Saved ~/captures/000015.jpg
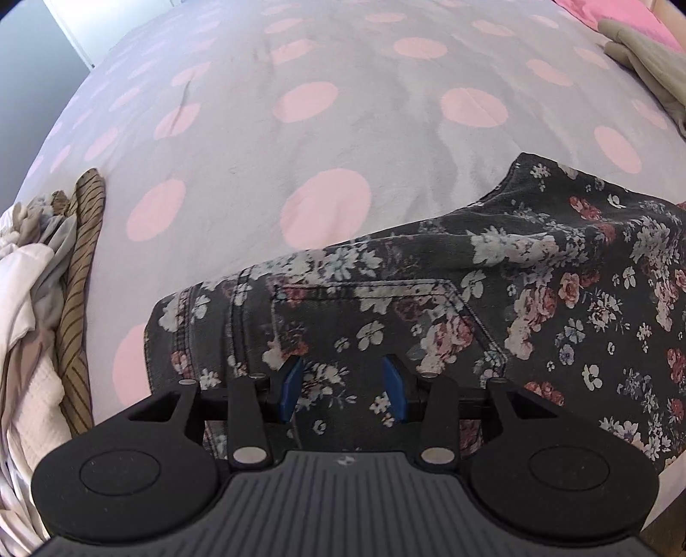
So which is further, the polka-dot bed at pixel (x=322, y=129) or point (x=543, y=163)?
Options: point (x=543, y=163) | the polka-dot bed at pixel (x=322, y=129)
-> the polka-dot bed at pixel (x=322, y=129)
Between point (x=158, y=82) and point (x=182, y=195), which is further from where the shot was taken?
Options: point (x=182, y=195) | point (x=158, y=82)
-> point (x=158, y=82)
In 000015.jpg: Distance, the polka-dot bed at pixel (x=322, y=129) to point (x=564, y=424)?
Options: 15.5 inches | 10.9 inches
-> 10.9 inches
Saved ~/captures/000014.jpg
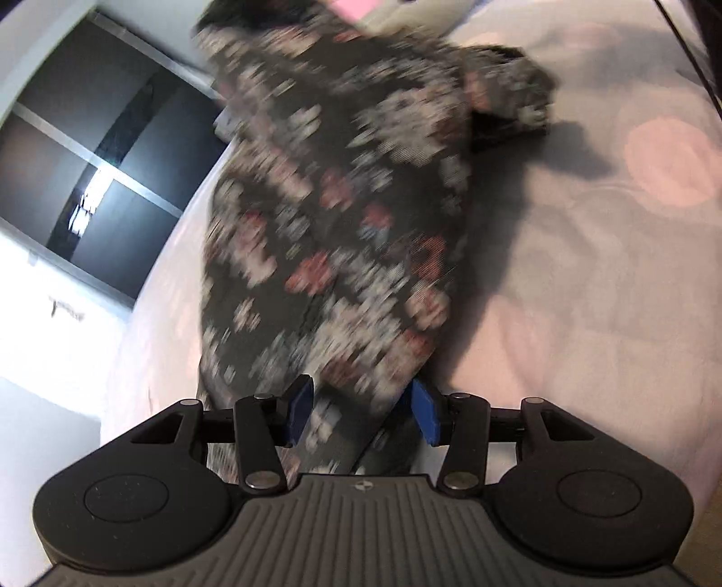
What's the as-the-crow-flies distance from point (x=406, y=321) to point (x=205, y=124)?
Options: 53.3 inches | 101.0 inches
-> 101.0 inches
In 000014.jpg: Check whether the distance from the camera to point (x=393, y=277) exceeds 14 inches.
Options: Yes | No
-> No
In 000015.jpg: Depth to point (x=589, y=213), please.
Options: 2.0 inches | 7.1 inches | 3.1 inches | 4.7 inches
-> 7.1 inches
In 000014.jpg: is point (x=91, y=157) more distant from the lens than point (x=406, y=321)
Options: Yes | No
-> Yes
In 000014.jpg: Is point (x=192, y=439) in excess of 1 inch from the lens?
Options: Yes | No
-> Yes
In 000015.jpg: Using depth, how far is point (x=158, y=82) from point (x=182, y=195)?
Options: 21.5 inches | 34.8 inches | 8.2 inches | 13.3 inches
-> 13.3 inches
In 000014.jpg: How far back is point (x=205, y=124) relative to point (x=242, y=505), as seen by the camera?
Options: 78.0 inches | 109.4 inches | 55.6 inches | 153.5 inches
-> 78.0 inches
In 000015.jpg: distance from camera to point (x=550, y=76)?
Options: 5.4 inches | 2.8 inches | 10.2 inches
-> 10.2 inches
